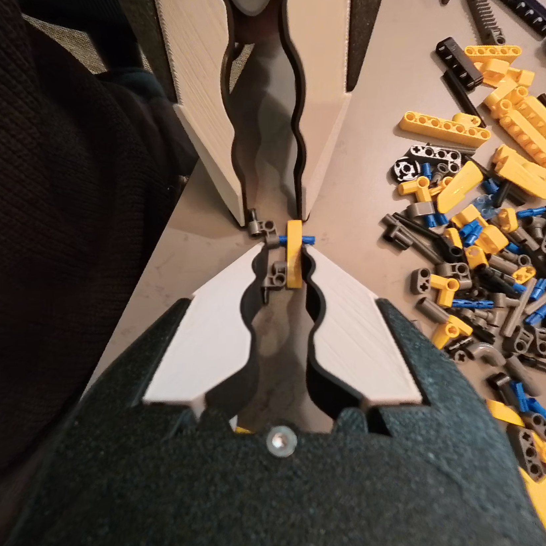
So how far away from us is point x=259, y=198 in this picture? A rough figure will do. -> approx. 6 inches
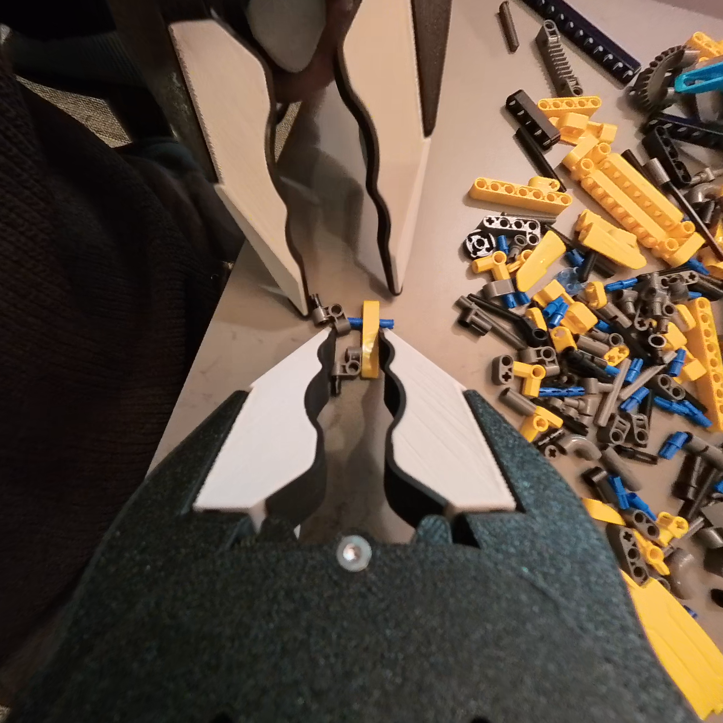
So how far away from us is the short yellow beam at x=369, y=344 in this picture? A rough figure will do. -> approx. 6 inches
